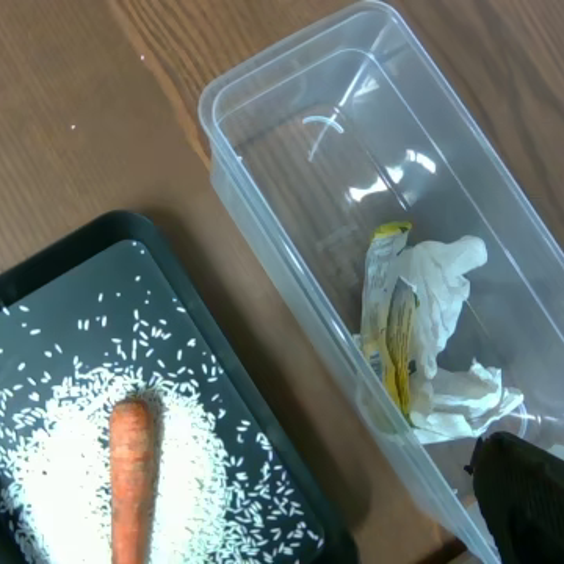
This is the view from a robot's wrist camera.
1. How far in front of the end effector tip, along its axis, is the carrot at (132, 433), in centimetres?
Still 16.8cm.
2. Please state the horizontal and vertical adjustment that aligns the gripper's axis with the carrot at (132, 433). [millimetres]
Shift 60mm to the left and 147mm down.
